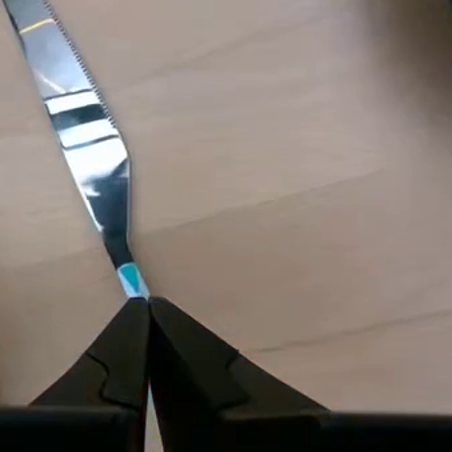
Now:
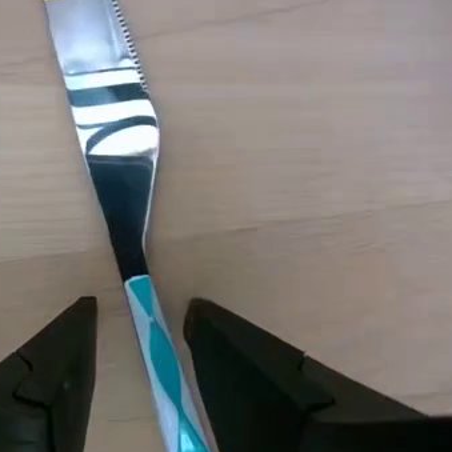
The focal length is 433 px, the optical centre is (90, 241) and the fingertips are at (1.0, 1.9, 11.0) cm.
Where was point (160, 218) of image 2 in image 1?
[138, 217]
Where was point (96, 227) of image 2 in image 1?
[93, 231]
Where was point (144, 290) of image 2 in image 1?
[132, 273]
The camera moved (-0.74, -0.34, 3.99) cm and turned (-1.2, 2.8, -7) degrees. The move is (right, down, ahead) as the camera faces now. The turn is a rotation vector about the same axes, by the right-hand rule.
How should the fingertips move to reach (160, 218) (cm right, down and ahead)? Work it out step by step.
Match in image 1: (138, 217)
Lens distortion: small
With the camera's turn undone = (138, 217) rotated by (1.2, -2.8, 7) degrees = (120, 213)
Shift in x = 120 - 160 = -40 px
Pixels from centre = 120 - 90 = 30 px
Depth = (focal length * move right - pixels from centre * move ahead) / shift = (433 * (-0.74) - 30 * 3.99) / (-40) = (-320.42 - 119.7) / (-40) = -440.12 / (-40) = 11.0 cm
Right of the camera = (x - centre x) * depth / focal length = (160 - 90) * 11.0 / 433 = 1.8 cm
Down from the camera = (y - centre y) * depth / focal length = (218 - 241) * 11.0 / 433 = -0.6 cm
From the fingertips = (right, down, depth) - fingertips = (1.8, -0.6, 11.0) - (1.0, 1.9, 11.0) = (0.8, -2.5, 0.0) cm
If I closed now, would that point be between the fingertips? no
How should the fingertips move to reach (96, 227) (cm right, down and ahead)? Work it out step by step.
Match in image 1: (93, 231)
Lens distortion: small
With the camera's turn undone = (93, 231) rotated by (1.2, -2.8, 7) degrees = (74, 221)
Shift in x = 74 - 96 = -22 px
Pixels from centre = 74 - 90 = -16 px
Depth = (focal length * move right - pixels from centre * move ahead) / shift = (433 * (-0.74) - (-16) * 3.99) / (-22) = (-320.42 - (-63.84)) / (-22) = -256.58 / (-22) = 11.7 cm
Right of the camera = (x - centre x) * depth / focal length = (96 - 90) * 11.7 / 433 = 0.2 cm
Down from the camera = (y - centre y) * depth / focal length = (227 - 241) * 11.7 / 433 = -0.4 cm
From the fingertips = (right, down, depth) - fingertips = (0.2, -0.4, 11.7) - (1.0, 1.9, 11.0) = (-0.8, -2.3, 0.7) cm
If I closed now, would that point be between the fingertips? no
